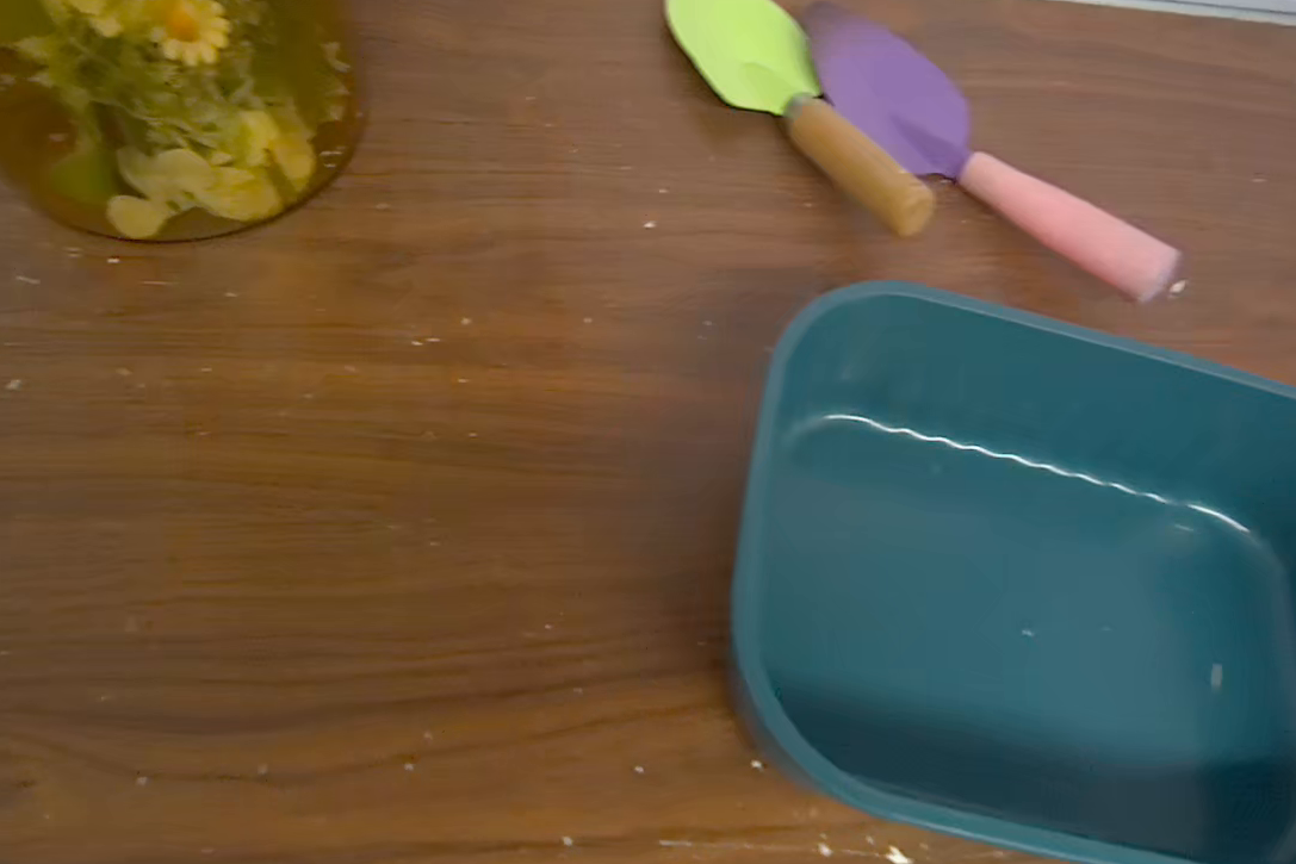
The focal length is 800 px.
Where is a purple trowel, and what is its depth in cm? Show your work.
Position in the image: (884, 81)
Edge pixels: (802, 24), (1154, 296)
Apparent size = √((1154 − 802)² + (296 − 24)²) = 445 px
True size ≈ 21.1 cm
Distance from the camera = focal length × true size / apparent size = 800 × 21.1 / 445 = 37.9 cm
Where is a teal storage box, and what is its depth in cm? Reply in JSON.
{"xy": [1115, 622], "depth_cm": 30.6}
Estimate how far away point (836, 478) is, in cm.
31.4
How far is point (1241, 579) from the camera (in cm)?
32.0
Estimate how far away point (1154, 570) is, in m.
0.32
